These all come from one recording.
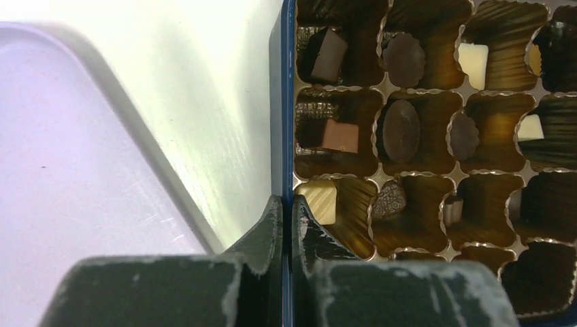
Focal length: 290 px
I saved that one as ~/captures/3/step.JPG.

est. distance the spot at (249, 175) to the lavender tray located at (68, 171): 99 millimetres.
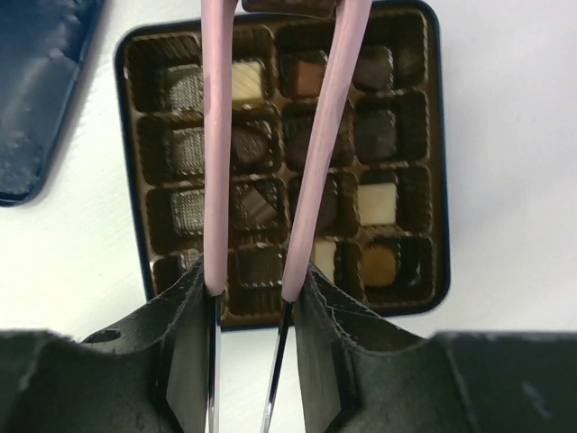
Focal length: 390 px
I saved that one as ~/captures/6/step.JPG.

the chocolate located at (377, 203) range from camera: 268 millimetres.
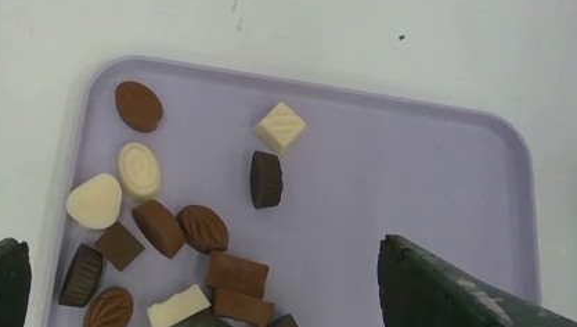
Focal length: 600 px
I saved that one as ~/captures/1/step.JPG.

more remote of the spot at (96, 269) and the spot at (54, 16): The spot at (54, 16).
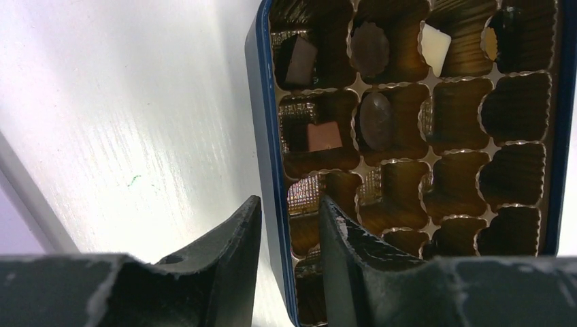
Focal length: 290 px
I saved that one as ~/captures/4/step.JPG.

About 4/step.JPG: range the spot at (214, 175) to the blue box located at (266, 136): 70 millimetres.
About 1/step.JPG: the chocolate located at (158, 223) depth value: 345 millimetres.
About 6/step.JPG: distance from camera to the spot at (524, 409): 32 millimetres.
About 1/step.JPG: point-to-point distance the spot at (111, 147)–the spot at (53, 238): 67 millimetres.
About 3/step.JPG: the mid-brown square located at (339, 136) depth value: 139 millimetres.
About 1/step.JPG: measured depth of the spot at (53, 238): 343 millimetres.
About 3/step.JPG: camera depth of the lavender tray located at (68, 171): 160 millimetres.
